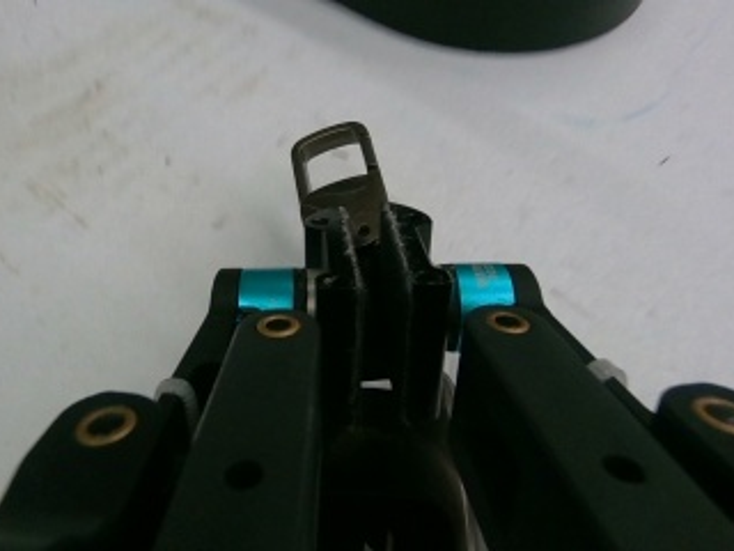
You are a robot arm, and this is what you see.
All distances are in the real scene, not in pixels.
The Euclidean distance from the spot at pixel (654, 251) to the spot at pixel (97, 115) measures 7 inches.
The distance of the spot at pixel (207, 102) from the spot at pixel (611, 132) is about 6 inches.
The distance between the lens and the spot at pixel (303, 24) is 8 inches.
Between the spot at pixel (395, 476) and the spot at pixel (611, 132), the one closer to the camera is the spot at pixel (395, 476).
The distance between the lens and the spot at pixel (654, 251) is 6 inches.
The 3D distance between the spot at pixel (643, 166) and the spot at pixel (303, 24) comes to 5 inches.
